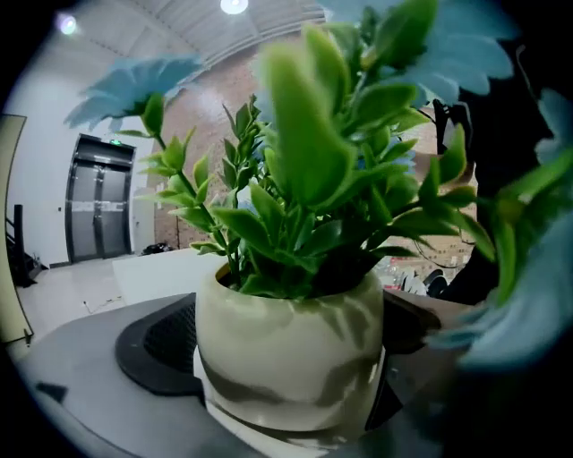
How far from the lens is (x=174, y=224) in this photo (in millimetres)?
2476

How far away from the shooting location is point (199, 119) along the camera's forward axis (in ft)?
7.21

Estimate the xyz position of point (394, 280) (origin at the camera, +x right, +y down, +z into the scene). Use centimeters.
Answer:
(107.6, 54.2, 113.5)

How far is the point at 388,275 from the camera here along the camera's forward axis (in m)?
1.15

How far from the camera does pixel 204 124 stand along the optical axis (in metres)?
2.15

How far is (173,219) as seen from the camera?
248.1 centimetres

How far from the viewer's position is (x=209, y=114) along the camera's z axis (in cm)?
210.8

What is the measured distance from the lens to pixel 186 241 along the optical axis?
7.828 feet

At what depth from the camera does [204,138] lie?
7.043ft

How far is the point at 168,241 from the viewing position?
257.7 centimetres
